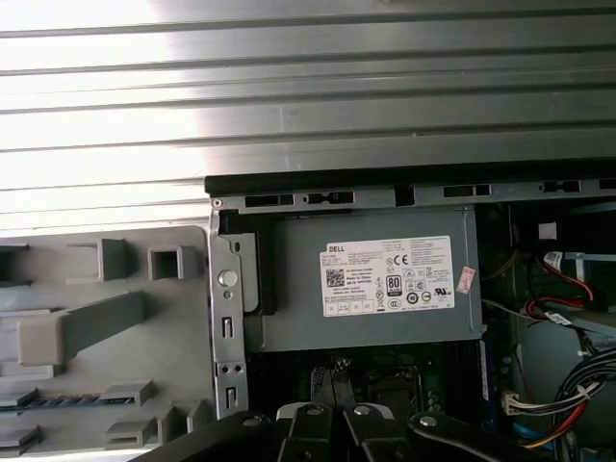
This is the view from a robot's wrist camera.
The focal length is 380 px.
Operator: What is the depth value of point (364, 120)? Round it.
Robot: 38 centimetres.
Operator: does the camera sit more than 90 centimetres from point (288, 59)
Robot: Nope.
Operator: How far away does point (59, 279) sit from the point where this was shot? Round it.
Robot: 37 centimetres.
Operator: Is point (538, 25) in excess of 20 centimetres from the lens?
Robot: Yep.
